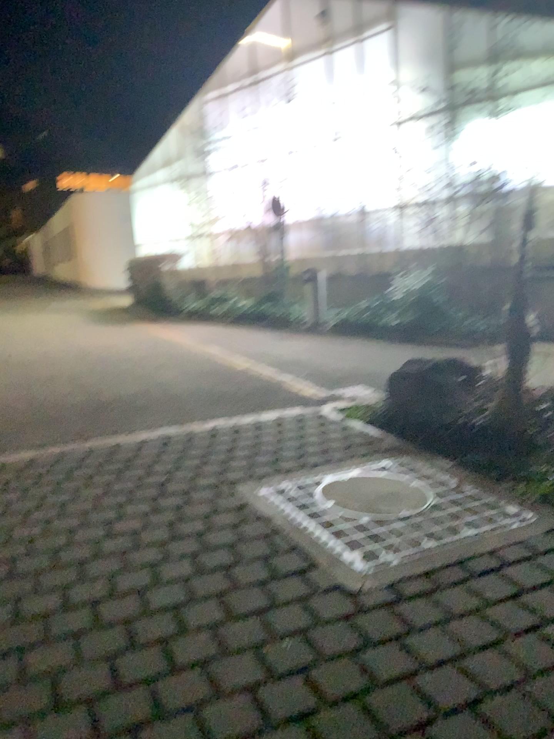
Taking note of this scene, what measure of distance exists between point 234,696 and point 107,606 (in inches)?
31.3

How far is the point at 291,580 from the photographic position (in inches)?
108

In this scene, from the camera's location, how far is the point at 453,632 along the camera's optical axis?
7.76 ft

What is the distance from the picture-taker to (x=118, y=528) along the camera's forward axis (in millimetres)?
3324

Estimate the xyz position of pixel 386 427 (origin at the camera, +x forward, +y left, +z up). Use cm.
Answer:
(482, -87, -52)

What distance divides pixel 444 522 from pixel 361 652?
1.22 m

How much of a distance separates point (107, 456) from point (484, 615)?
114 inches

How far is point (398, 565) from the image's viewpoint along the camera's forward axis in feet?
9.37

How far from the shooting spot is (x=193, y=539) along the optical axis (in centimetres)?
316

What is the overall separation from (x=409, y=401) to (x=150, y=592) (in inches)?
112

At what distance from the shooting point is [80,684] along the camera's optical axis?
2.15 metres

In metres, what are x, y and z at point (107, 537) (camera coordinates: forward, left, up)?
(3.22, 0.89, -0.92)

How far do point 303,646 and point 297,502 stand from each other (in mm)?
1295

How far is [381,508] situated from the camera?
3.46 meters

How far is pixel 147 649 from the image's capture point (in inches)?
90.2

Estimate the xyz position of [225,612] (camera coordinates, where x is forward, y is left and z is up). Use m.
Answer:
(2.51, 0.21, -1.02)

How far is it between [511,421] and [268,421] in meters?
1.81

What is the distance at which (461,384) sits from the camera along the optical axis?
15.7 ft
